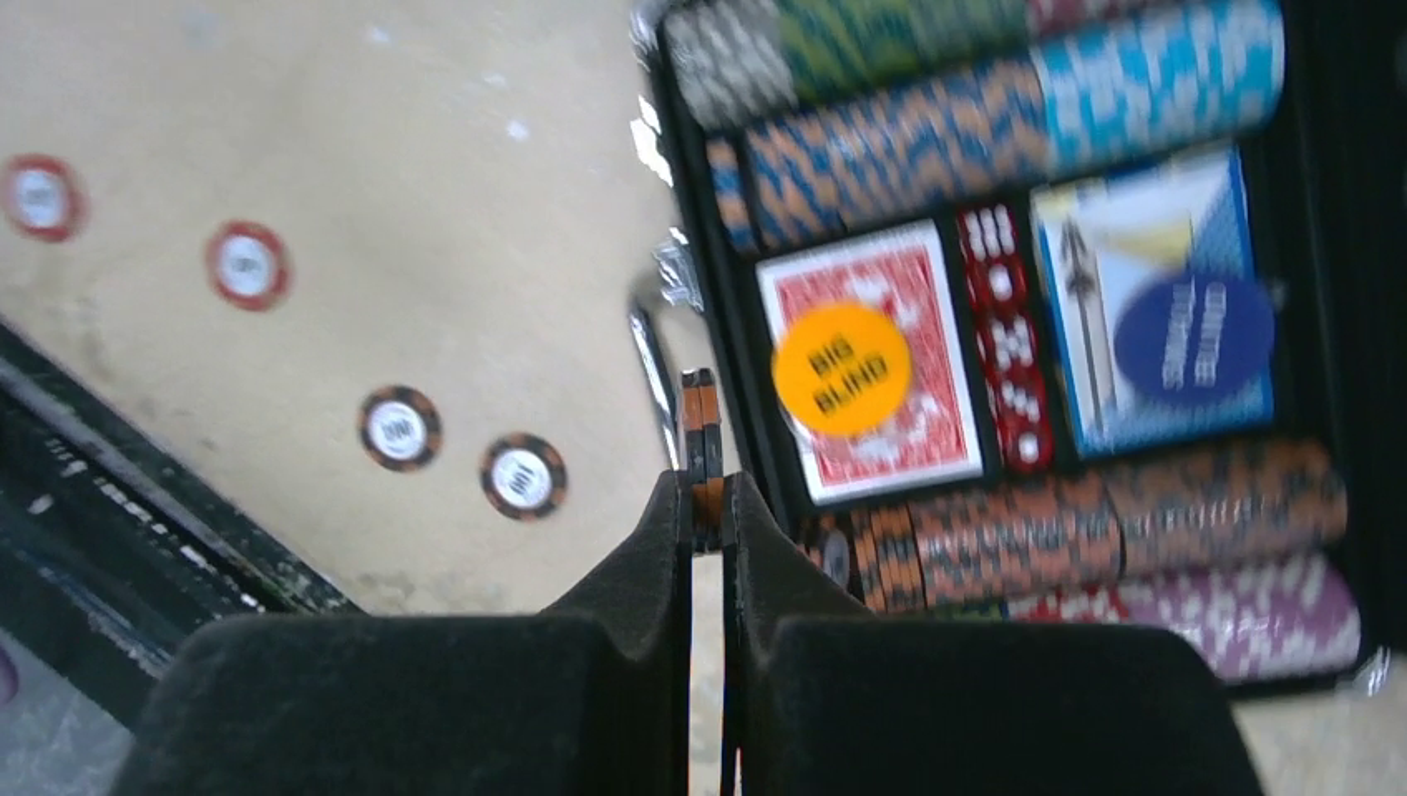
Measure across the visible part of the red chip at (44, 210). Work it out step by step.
Real span ≈ 3.9 cm
Edges: (44, 155), (44, 241)
Span in pixels = 241 - 155 = 86 px
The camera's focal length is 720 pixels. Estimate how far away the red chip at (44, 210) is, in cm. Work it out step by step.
Depth = focal length · real span / span in pixels = 720 · 3.9 / 86 = 32.7 cm
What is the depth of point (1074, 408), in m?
0.25
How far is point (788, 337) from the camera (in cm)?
25.8
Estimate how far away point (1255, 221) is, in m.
0.23
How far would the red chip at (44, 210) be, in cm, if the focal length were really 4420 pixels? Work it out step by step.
Depth = focal length · real span / span in pixels = 4420 · 3.9 / 86 = 200.4 cm
